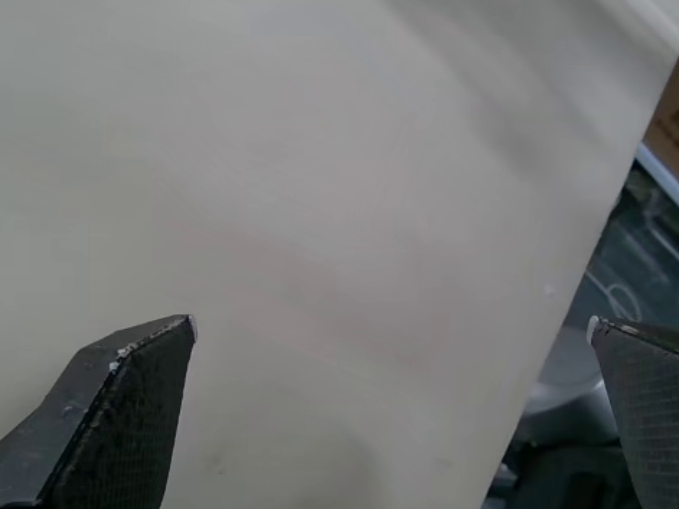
**Give me the range from the camera to point <312, 304>. (Unit: inches) No need to be exact.**
About 5 inches

**Give me the range from the camera to point <349, 193>. (Unit: inches) No need to be exact.**
About 6 inches

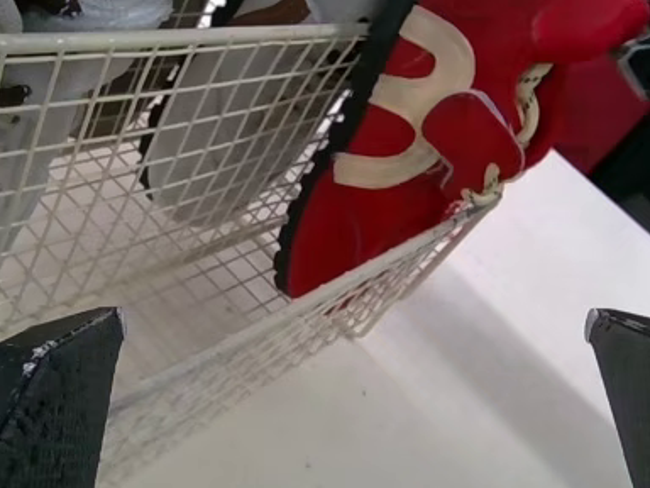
**Give me the range from the camera to point <425, 458>. (Unit: inches) No need to be exact.**
About 13 inches

**Give me the range from the camera to point <510, 366>. (Unit: inches) No need to be exact.**
About 16 inches

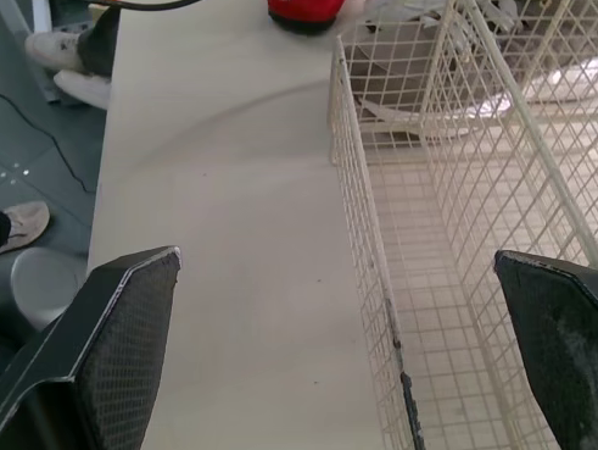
**Give me the range from the camera to point <137, 50>. (Unit: inches) No need to be exact.**
About 18 inches

**Give me the range from the camera to point <574, 307>. (Unit: inches) No need to be exact.**
About 3 inches

